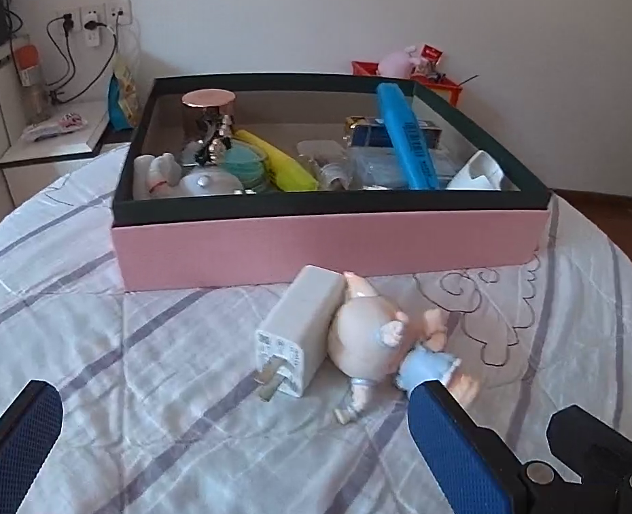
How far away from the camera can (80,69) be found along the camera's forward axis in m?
1.13

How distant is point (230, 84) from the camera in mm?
389

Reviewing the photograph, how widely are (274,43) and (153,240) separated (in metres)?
1.28

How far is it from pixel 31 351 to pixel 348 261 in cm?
18.7

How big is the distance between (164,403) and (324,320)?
0.272 feet

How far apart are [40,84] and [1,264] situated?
1.20m

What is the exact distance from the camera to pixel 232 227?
21.8 cm

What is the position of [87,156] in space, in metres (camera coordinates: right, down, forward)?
(-0.603, -0.276, 0.979)

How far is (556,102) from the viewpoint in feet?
5.37

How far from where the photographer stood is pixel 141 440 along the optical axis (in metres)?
0.16

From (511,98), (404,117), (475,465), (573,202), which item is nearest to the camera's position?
(475,465)

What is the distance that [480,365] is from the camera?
216mm

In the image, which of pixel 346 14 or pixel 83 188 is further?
pixel 346 14

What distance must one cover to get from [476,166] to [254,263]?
0.582 feet

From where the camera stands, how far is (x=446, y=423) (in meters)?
0.09

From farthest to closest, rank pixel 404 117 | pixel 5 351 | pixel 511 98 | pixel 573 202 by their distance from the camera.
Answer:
pixel 573 202, pixel 511 98, pixel 404 117, pixel 5 351

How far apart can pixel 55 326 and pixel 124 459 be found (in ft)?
0.30

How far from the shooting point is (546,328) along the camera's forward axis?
24.0 centimetres

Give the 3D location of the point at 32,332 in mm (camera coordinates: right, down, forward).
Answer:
(-153, 42, 187)

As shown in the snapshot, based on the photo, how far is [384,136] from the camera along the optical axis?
1.037ft

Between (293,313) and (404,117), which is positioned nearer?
(293,313)

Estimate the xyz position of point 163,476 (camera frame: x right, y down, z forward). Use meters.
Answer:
(-0.059, 0.091, 0.147)

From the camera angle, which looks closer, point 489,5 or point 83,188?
point 83,188
